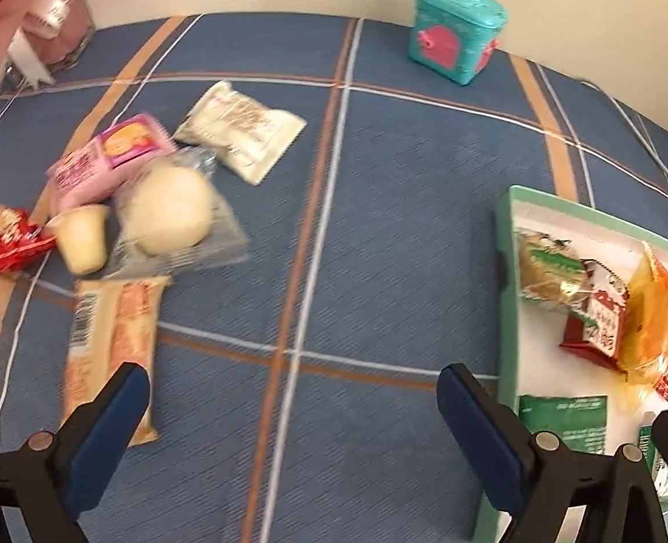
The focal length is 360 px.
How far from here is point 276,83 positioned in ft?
0.92

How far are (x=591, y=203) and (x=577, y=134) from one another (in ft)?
0.31

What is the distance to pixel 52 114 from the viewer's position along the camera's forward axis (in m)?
0.27

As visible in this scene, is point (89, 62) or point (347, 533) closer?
point (347, 533)

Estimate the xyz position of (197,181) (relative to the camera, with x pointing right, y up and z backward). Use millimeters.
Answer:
(-79, 53, -193)

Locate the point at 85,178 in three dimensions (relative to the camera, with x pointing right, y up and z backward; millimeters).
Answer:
(-171, 66, -196)

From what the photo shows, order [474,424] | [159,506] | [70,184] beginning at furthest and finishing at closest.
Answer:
[70,184], [159,506], [474,424]

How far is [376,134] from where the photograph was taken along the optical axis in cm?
26.1

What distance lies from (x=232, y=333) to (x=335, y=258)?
0.255ft

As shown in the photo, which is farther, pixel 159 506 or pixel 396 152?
pixel 396 152

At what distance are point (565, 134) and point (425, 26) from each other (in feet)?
0.57

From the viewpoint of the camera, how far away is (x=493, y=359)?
0.658ft

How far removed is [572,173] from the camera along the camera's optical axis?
10.48 inches

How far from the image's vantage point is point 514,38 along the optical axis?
333mm

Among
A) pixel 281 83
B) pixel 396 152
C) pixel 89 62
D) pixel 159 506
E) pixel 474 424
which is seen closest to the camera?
pixel 474 424

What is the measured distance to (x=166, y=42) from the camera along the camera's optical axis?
12.43 inches

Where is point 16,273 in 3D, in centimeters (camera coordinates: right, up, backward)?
(-24.5, -0.2, -19.3)

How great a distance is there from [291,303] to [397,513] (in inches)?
5.47

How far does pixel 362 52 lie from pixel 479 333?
0.29 meters

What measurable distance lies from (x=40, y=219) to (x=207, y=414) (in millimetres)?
214

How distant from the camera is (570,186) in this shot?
261 mm

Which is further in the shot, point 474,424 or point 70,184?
point 70,184

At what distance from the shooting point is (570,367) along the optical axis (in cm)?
19.8
